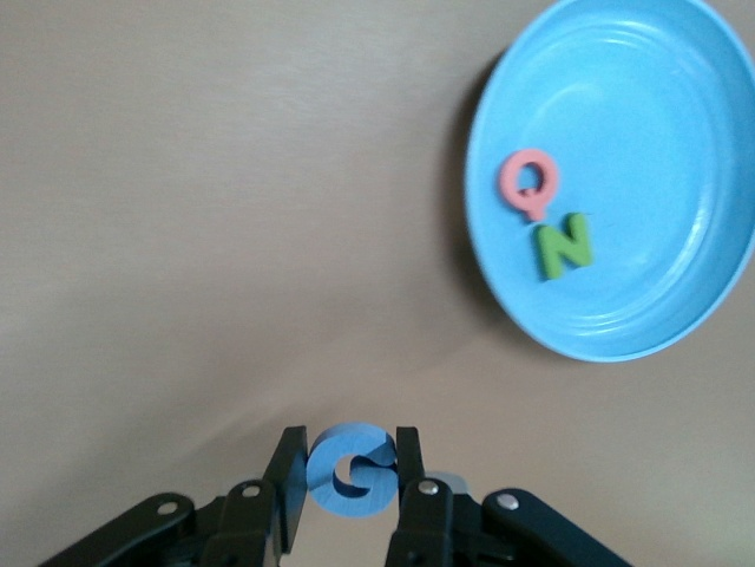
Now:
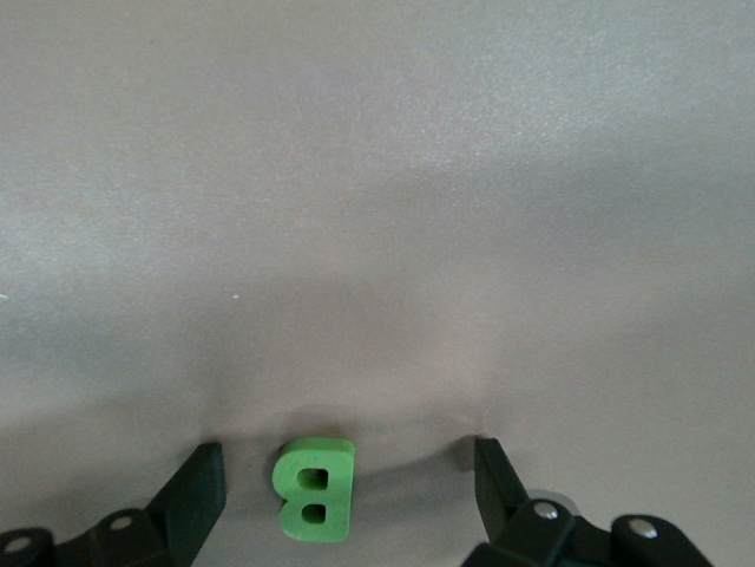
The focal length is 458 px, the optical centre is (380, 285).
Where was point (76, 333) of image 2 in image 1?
out of view
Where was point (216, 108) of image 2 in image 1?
out of view
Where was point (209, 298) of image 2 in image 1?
out of view
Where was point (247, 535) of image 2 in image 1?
out of view
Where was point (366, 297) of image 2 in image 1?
out of view
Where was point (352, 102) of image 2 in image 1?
out of view
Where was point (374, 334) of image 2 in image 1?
out of view
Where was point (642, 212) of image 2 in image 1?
out of view
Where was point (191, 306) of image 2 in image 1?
out of view
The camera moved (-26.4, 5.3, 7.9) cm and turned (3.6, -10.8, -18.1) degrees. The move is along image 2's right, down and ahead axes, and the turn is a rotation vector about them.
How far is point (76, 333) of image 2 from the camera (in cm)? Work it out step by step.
In image 1: out of view, so can't triangulate
Depth by eye ≈ 14.0 cm
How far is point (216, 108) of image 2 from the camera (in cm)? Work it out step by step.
In image 1: out of view, so can't triangulate
Depth by eye ≈ 13.3 cm
